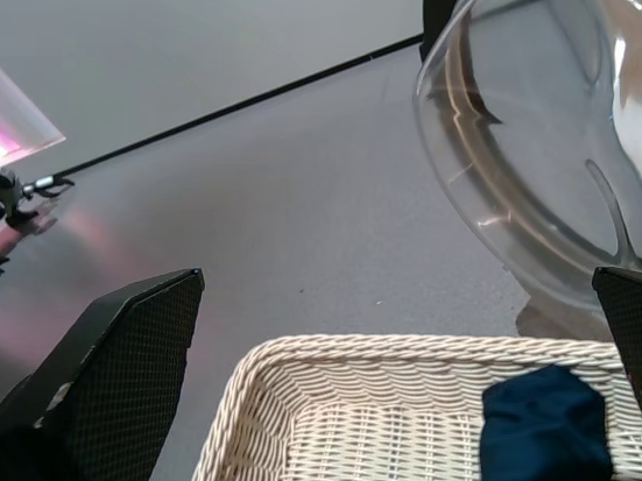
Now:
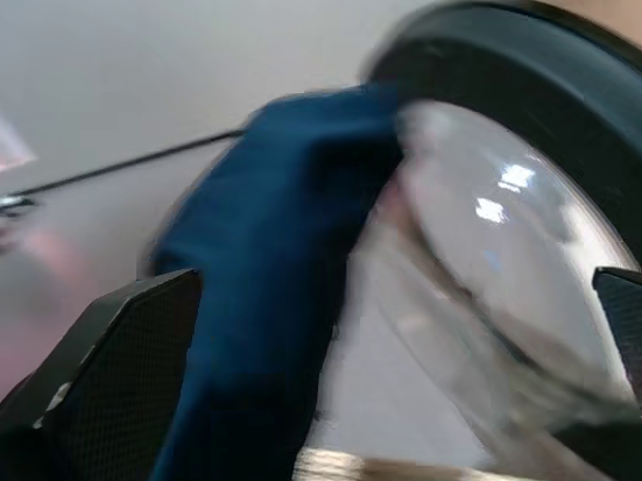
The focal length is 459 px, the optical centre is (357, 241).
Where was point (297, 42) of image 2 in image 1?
out of view
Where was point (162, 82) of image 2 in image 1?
[179, 54]
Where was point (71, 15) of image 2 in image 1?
out of view
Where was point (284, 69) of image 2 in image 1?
[303, 30]
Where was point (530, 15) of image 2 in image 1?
out of view
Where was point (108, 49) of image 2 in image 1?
[124, 24]
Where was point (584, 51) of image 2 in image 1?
out of view
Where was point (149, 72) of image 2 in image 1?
[166, 45]
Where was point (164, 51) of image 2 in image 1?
[180, 22]
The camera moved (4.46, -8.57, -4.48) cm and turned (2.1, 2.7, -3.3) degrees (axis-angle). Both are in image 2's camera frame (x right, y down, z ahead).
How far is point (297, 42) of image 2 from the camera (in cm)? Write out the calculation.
Match in image 1: out of view, so can't triangulate
Estimated depth ≈ 186.0 cm
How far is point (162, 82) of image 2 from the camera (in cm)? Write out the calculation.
Match in image 1: (179, 54)
Lens distortion: small
Without the rotation = (179, 54) rotated by (-2.1, -2.7, 3.3) degrees = (167, 59)
Shift in y = 59 - 82 = -23 px
Pixels from centre = 59 - 241 = -182 px
Depth = (focal length × move down - pixels from centre × move ahead) / shift = (459 × (-8.57) - (-182) × (-4.48)) / (-23) = (-3933.63 - 815.36) / (-23) = -4748.99 / (-23) = 206.5 cm
